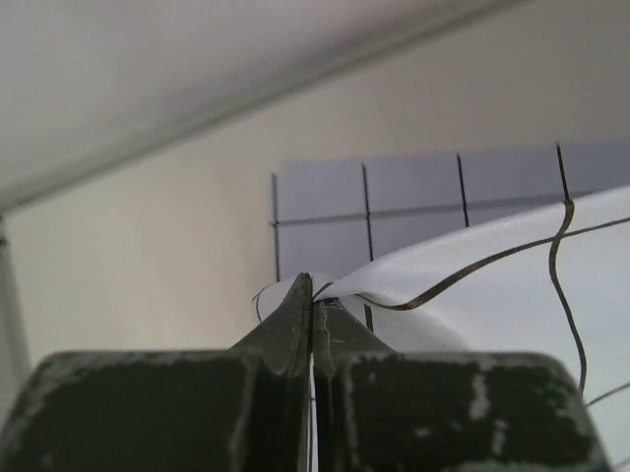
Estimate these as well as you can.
Depth of the spot at (310,254) from the viewer? Reply in plain English. The camera sees the spot at (310,254) at a depth of 13.4 inches.
Any idea how far the spot at (310,254) is from the spot at (75,105)? Reply in plain English. The real-world distance between the spot at (310,254) and the spot at (75,105) is approximately 9.6 inches.
Could you tell me how far apart the spot at (159,323) and the spot at (183,153) really are? Reply in plain English. The Euclidean distance from the spot at (159,323) to the spot at (183,153) measures 6.4 inches.
Is the spot at (183,153) or is the spot at (605,183) the farther one from the camera? Reply in plain English. Of the two, the spot at (183,153) and the spot at (605,183), the farther is the spot at (183,153).
Can you tell if the spot at (602,147) is more than 20 inches away from the camera? Nope.
